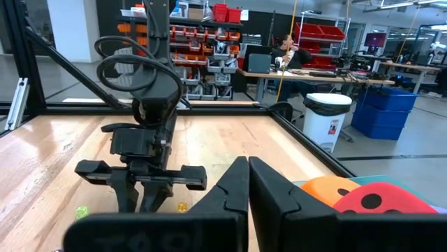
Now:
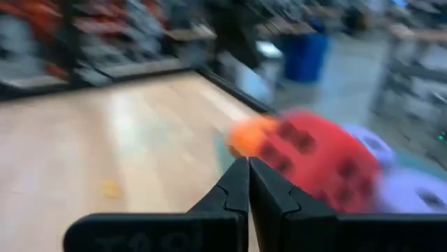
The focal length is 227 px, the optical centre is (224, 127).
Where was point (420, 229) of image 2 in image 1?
on the gripper
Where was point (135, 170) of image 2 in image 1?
hidden
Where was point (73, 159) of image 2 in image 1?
hidden
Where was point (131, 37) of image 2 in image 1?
[209, 71]
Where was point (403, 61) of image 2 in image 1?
out of view
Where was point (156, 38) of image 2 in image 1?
[231, 74]
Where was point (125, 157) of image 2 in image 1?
hidden
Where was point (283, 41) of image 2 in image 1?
[358, 92]
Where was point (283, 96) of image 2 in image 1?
[350, 148]
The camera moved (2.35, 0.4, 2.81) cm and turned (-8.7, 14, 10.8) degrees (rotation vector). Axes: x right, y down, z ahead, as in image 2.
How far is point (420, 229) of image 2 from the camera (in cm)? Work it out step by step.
Same point in image 1: it moves with the camera, so can't triangulate
Depth by eye ≈ 3.5 cm
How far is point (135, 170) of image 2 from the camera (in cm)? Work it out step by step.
Same point in image 1: hidden, so can't triangulate
Depth by eye ≈ 34.1 cm
